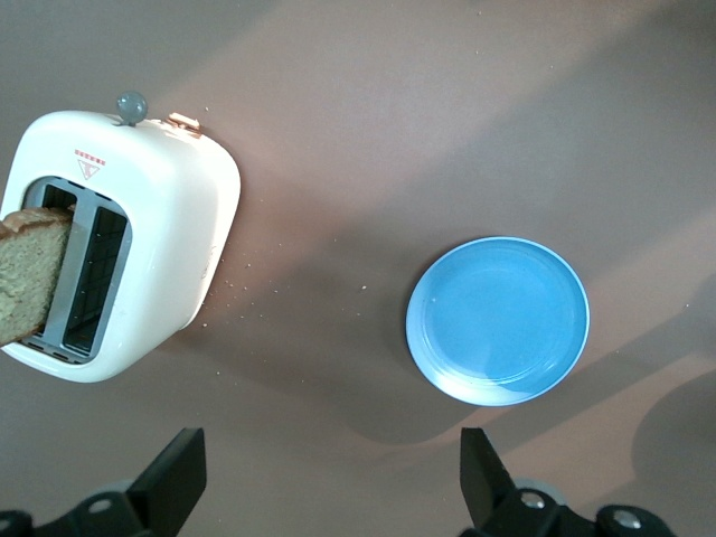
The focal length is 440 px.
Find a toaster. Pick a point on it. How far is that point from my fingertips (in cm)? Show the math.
Where the fingertips would meet: at (334, 437), depth ≈ 16.4 cm
Toaster: at (150, 187), depth ≈ 32.2 cm
Forward = object depth - fingertip depth = 32.2 - 16.4 = 15.8 cm
Right of the fingertips ≈ -14.8 cm
Down from the fingertips ≈ -12.6 cm
Straight-line distance = √(forward² + right² + down²) = √(15.8² + (-14.8)² + (-12.6)²) = 25.0 cm
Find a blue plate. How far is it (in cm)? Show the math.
Position in the image: (498, 319)
Opposite edges: (406, 321), (589, 321)
Size in pixels = 589 - 406 = 183 px
True size ≈ 20.0 cm
Distance from the camera = focal length × true size / size in pixels = 440 × 20.0 / 183 = 48.1 cm
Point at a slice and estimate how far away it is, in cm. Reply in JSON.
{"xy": [34, 234], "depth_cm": 31.4}
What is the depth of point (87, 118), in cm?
32.2
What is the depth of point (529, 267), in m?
0.477
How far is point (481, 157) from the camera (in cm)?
45.9
